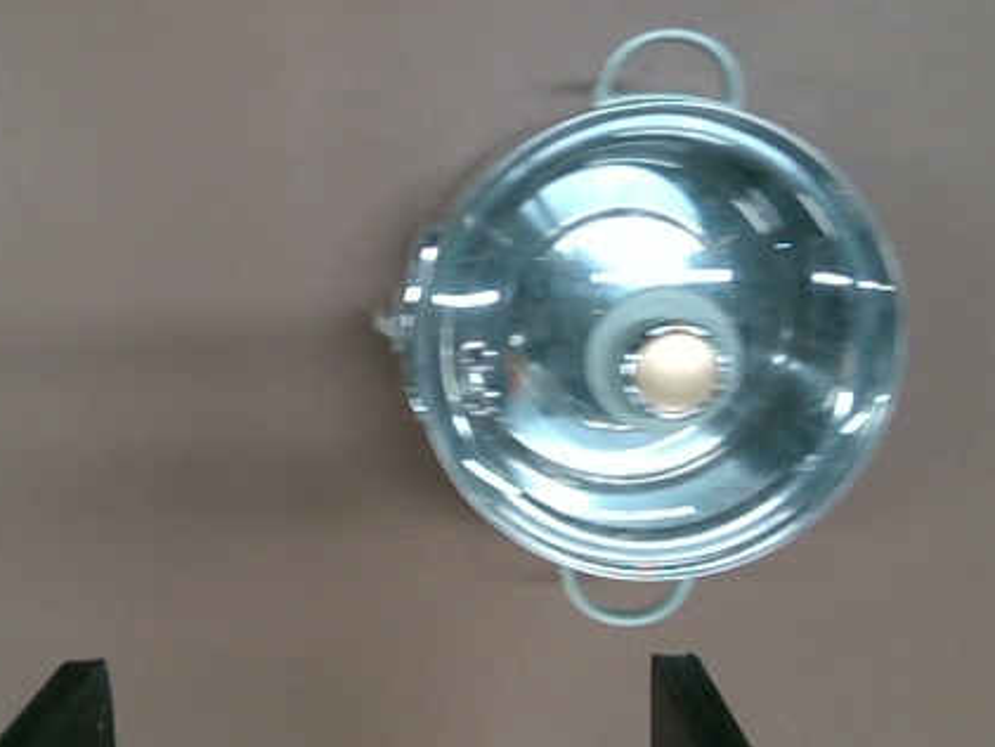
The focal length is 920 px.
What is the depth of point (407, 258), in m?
0.581
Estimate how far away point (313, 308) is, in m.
0.587
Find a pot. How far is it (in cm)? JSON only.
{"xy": [655, 355], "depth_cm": 40.2}
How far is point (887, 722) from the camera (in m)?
0.612
